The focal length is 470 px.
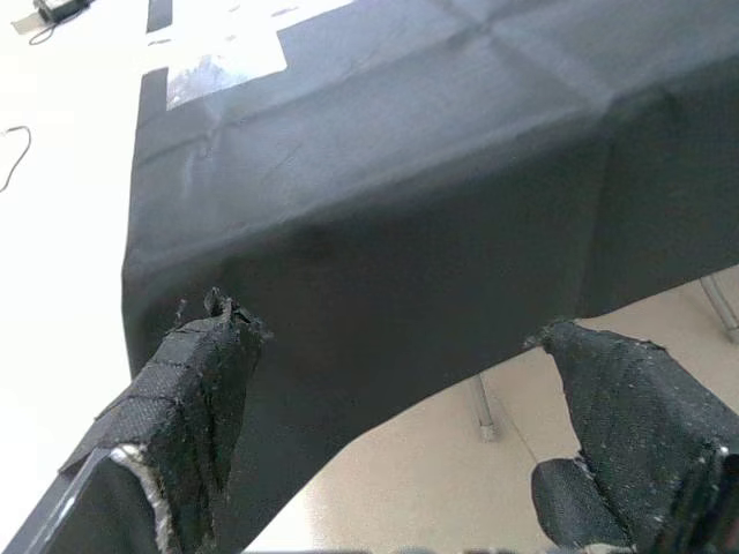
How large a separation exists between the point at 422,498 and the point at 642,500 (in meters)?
0.745

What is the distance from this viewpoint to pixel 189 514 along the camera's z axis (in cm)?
7.1

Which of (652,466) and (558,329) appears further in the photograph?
(558,329)

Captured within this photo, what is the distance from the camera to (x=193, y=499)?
71mm

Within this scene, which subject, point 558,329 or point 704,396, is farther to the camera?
point 558,329

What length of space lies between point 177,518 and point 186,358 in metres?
0.023

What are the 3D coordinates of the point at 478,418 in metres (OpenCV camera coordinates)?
(0.173, 0.236, 0.785)

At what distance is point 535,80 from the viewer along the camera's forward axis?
25.5 cm

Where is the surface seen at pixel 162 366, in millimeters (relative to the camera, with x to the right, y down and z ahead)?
(-33, 14, 72)

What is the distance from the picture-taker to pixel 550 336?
0.351ft

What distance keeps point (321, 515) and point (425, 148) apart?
0.699 m

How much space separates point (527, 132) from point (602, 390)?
0.182 metres

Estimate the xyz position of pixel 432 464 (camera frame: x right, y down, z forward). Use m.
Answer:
(0.093, 0.308, 0.769)

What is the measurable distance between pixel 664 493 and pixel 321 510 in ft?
2.592

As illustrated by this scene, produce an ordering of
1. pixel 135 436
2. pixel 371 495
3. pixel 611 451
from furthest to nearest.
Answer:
pixel 371 495, pixel 611 451, pixel 135 436

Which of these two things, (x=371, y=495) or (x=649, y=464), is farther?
(x=371, y=495)

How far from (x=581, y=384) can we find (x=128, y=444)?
7.9 cm

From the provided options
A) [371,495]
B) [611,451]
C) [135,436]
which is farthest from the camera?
[371,495]

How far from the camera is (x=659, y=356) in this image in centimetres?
7.8

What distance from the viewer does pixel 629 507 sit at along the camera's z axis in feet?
0.247

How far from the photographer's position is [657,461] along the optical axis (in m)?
0.069

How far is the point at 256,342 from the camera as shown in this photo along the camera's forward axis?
0.340ft

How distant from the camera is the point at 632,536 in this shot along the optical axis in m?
0.077
